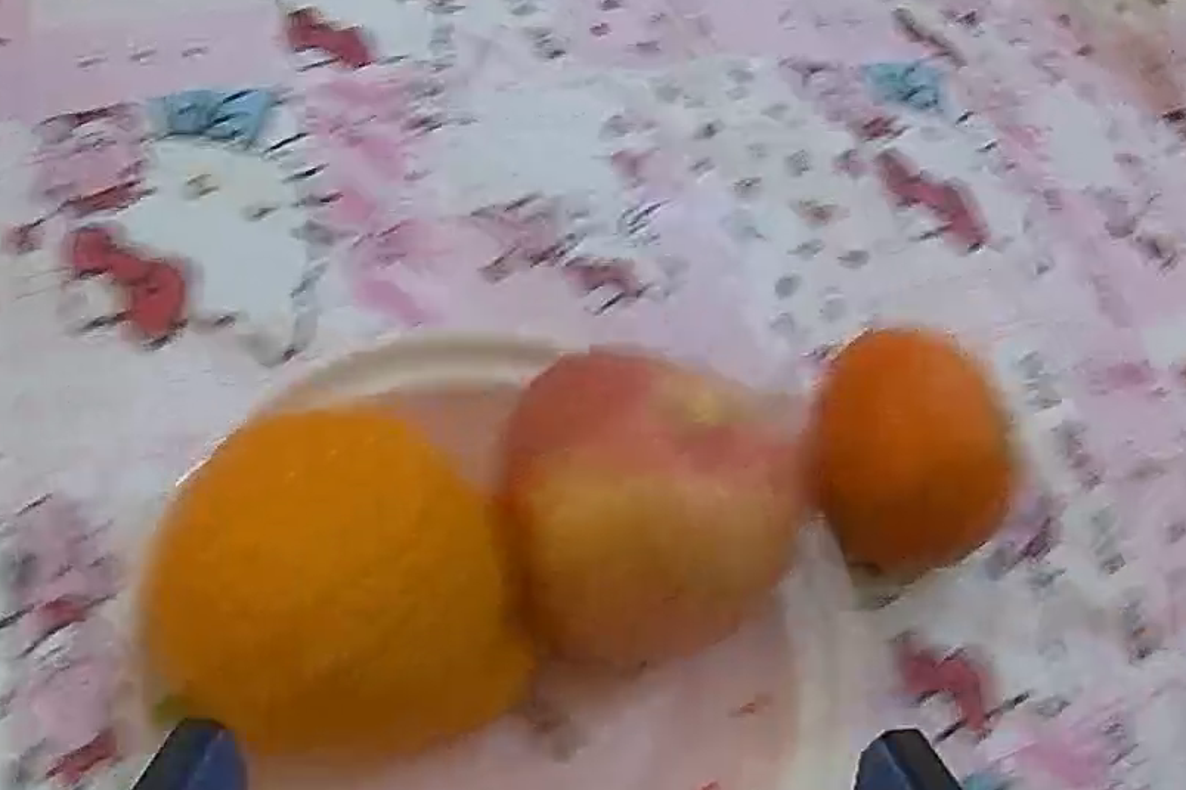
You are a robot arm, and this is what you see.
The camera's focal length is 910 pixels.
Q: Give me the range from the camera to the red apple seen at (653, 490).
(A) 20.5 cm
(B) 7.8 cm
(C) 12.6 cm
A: A
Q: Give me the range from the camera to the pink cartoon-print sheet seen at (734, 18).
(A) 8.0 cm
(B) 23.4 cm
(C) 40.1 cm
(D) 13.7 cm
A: C
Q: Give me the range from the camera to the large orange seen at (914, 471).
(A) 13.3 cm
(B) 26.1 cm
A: B
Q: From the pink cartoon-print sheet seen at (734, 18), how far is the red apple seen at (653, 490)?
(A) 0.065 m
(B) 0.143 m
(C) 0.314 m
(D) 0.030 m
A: C
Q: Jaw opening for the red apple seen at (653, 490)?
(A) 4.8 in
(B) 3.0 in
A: B
